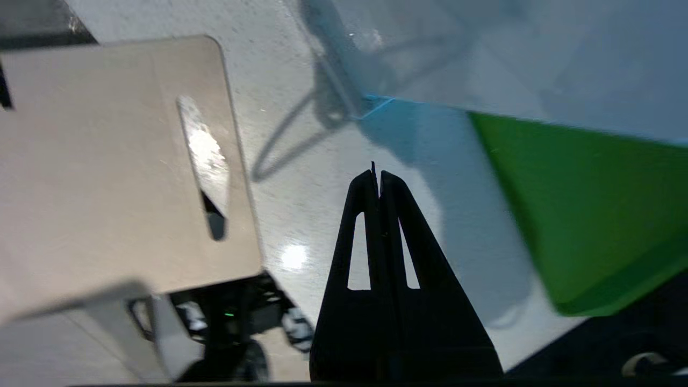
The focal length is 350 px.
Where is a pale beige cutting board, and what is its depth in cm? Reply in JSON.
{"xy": [104, 227], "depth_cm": 34.4}
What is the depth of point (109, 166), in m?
0.328
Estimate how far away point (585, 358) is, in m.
0.541
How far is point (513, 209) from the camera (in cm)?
43.2
